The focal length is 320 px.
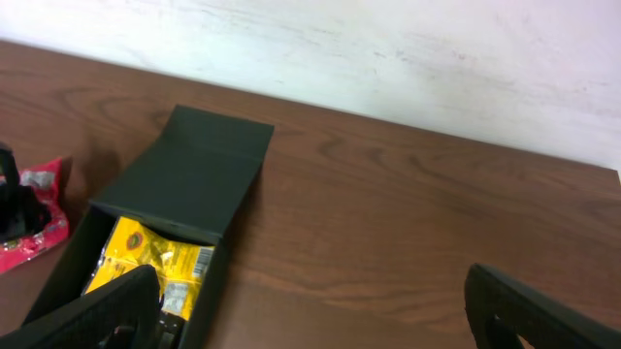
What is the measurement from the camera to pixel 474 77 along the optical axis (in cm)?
50.5

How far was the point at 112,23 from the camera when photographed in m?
0.600

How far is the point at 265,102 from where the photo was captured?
0.632 meters

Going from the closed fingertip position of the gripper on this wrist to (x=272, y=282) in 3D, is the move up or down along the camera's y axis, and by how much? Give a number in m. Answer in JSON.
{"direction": "down", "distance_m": 0.134}

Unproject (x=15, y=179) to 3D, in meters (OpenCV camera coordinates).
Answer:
(-0.359, 0.009, 0.383)

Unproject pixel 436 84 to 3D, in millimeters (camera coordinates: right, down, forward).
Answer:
(220, -150, 536)

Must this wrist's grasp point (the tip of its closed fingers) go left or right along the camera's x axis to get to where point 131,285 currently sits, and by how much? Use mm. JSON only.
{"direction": "left", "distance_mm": 45}

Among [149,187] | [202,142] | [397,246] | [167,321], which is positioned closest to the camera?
[167,321]

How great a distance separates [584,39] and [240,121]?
21.28 inches

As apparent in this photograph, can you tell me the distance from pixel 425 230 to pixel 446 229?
3.7 centimetres

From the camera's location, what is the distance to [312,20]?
0.494 meters

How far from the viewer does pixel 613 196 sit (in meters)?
0.570

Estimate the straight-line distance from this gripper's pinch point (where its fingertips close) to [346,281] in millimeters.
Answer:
419

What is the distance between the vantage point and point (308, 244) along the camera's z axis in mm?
509

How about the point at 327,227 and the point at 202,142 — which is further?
the point at 202,142

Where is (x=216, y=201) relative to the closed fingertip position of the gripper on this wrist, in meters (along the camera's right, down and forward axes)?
(-0.137, 0.008, 0.382)

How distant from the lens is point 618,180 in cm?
58.5

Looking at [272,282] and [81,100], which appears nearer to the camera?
[272,282]

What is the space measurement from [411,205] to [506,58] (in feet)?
0.877

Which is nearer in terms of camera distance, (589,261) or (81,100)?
(589,261)

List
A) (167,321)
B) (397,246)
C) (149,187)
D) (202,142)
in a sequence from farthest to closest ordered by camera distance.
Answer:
(202,142)
(397,246)
(149,187)
(167,321)

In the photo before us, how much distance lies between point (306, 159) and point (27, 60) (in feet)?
2.057

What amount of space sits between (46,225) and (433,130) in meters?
0.686

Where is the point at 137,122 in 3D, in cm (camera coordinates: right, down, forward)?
(-32.5, -9.6, 59.8)

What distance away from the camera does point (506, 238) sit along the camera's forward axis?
1.726 ft

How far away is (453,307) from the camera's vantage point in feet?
1.561

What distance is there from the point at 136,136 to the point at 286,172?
291 mm
